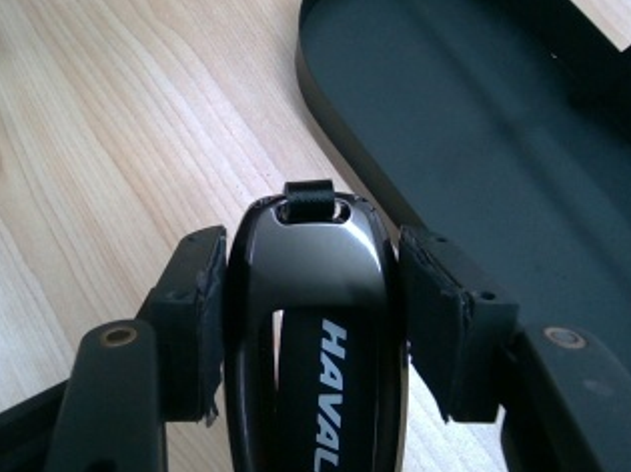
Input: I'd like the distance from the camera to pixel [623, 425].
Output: 5 centimeters.
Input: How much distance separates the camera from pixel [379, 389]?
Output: 9 centimeters.
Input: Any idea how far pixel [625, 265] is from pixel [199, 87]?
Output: 26 centimeters.
